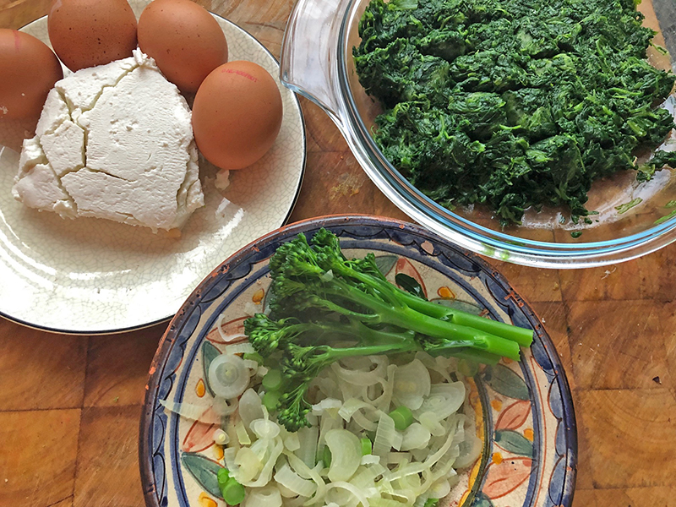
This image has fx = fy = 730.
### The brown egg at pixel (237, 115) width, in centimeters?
About 4.8 cm

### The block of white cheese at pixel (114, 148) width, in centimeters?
About 9.3 cm

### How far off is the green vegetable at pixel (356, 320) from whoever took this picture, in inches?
About 13.7 in

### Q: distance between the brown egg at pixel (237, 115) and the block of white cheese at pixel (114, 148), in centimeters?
About 6.9 cm

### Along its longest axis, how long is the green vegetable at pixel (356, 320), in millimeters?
About 134 mm

